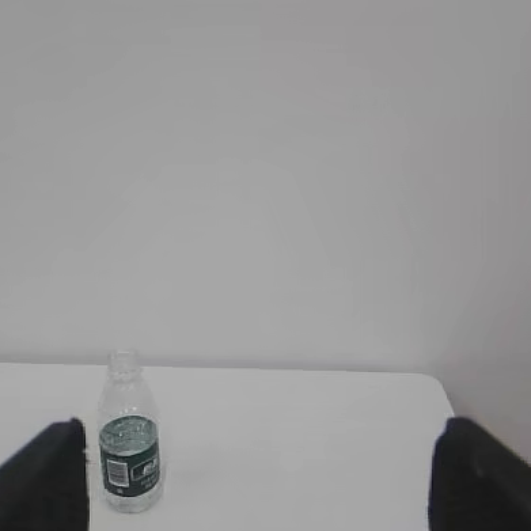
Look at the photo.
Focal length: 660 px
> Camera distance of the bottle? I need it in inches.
25.7 in
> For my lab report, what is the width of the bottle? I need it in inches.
2.3 in
